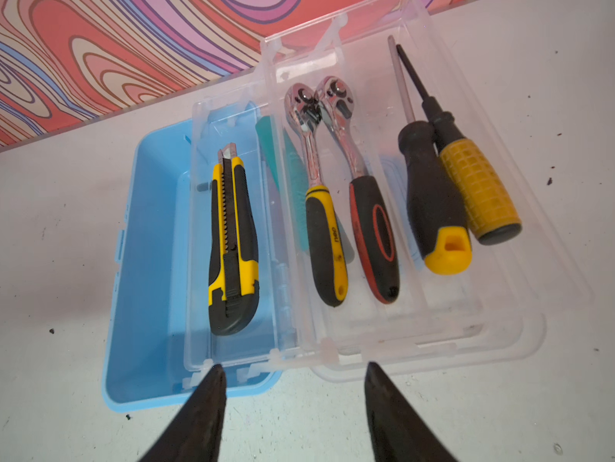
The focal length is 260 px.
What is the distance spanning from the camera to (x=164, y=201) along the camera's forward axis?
12.41 inches

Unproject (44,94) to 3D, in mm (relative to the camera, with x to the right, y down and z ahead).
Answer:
(-490, -238, 445)

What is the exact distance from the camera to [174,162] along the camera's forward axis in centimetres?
33.4

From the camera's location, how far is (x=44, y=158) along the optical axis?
0.458 meters

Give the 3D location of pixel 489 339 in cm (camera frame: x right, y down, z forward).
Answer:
(14.7, 8.3, 22.2)

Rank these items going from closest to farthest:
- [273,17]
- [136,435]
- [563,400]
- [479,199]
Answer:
[479,199] → [563,400] → [136,435] → [273,17]

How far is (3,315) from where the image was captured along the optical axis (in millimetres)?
342

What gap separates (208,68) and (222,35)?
0.061 m

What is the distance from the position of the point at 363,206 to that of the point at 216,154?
182 millimetres

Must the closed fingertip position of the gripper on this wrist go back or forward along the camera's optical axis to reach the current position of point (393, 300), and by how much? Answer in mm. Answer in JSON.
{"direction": "forward", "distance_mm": 46}

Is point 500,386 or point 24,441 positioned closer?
point 500,386

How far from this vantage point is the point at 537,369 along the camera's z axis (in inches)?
8.24

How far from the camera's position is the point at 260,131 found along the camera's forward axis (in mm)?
246

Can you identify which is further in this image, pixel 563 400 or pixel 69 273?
pixel 69 273

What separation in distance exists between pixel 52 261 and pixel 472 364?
53.4cm

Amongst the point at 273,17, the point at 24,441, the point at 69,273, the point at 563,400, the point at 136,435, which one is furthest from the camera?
the point at 273,17

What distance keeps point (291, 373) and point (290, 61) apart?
0.860 feet

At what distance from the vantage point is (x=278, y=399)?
23.7cm

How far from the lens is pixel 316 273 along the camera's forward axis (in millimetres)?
143

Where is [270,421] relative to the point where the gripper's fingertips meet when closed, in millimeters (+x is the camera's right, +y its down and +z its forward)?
(-26, 110, 137)

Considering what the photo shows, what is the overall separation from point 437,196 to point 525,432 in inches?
7.33

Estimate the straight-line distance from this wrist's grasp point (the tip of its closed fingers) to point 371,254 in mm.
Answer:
73

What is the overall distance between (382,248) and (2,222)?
2.100 ft

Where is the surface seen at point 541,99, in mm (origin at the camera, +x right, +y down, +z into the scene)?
(243, -129, 289)

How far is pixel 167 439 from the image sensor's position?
0.199 ft

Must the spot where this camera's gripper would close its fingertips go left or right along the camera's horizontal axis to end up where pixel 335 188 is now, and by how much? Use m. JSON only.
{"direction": "right", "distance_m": 0.024}

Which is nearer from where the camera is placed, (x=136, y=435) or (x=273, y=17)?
(x=136, y=435)
